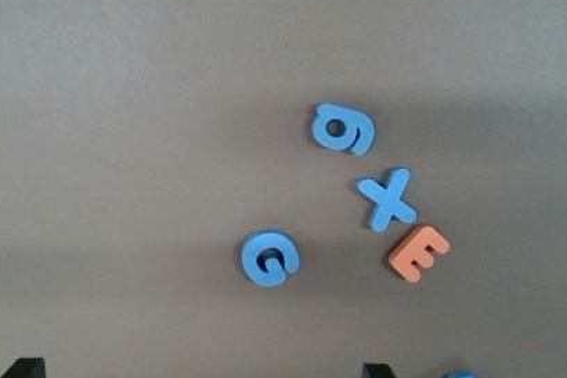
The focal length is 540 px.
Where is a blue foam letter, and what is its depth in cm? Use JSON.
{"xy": [358, 135], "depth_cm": 29.8}
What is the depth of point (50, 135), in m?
0.305
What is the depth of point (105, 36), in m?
0.295
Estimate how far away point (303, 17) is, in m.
0.293
